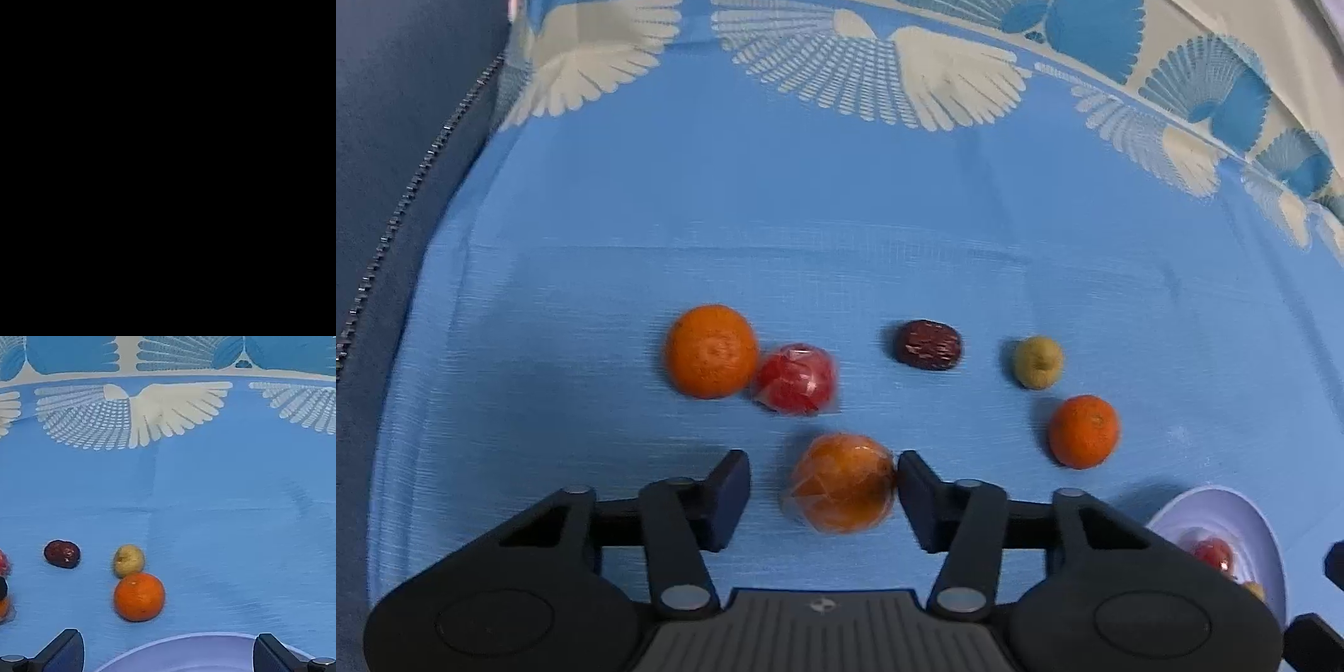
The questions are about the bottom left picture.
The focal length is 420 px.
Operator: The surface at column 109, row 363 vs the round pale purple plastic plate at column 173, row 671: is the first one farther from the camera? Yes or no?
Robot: yes
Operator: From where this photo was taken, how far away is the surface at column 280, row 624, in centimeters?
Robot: Roughly 27.5 cm.
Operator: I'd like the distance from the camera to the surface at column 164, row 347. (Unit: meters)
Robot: Looks like 0.539 m.
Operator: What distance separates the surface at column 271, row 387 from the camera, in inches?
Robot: It's about 20.7 in away.
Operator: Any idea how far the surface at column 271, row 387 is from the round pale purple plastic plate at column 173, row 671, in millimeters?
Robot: Looks like 401 mm.
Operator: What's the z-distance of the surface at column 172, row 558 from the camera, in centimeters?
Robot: That's 34.0 cm.
